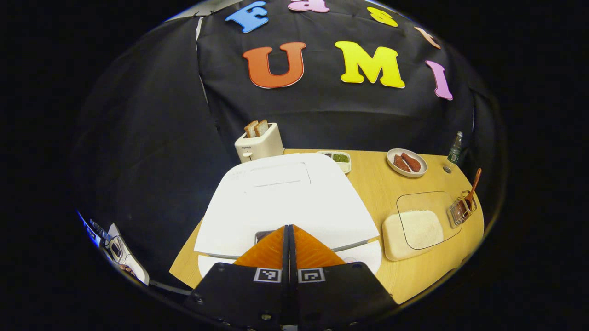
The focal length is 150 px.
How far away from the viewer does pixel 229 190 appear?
0.231m

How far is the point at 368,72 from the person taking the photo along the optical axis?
0.481 meters

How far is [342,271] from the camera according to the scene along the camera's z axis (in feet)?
0.200

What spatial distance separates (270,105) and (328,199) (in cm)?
62.7

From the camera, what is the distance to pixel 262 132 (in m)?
0.520

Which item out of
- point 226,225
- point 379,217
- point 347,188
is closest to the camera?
point 226,225

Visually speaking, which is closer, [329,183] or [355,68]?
[329,183]

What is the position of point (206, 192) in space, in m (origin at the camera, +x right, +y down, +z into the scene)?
(-0.511, 0.159, 0.729)

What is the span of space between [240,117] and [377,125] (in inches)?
27.94

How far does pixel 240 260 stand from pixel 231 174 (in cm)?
21.9

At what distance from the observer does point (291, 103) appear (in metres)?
0.636

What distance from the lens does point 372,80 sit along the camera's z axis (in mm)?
502

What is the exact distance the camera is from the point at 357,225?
0.148 meters

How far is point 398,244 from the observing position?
0.217 m

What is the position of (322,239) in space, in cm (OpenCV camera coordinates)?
(3.0, 8.8, 14.1)

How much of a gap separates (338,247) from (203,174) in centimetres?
79.2

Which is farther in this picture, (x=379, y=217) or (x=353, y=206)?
(x=379, y=217)

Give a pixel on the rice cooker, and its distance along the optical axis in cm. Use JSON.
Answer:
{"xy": [285, 202], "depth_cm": 20.1}
